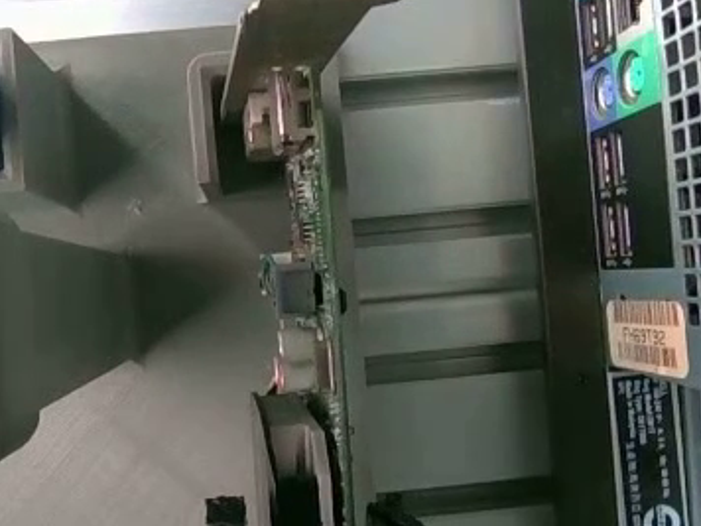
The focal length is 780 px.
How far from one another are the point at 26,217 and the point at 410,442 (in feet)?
0.416

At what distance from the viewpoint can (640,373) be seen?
19.9 cm

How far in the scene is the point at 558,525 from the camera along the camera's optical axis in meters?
0.218

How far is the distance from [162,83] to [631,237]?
13.1cm

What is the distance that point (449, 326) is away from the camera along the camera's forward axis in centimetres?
22.8

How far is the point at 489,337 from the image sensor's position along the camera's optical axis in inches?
9.00

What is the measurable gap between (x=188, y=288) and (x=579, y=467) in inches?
4.66

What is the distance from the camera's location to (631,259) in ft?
0.645

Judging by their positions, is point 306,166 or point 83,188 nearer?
point 306,166

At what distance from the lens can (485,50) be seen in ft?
0.754

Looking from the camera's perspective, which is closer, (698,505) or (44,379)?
(44,379)

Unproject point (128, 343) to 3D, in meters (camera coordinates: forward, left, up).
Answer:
(0.203, 0.060, -0.022)

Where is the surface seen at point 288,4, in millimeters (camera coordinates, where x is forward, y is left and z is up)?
(101, 8, 33)

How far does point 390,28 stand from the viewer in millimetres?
227

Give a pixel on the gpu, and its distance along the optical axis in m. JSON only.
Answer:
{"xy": [306, 298], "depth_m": 0.146}

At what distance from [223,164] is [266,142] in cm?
2.9

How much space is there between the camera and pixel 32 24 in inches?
8.56

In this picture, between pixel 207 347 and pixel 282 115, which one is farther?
pixel 207 347
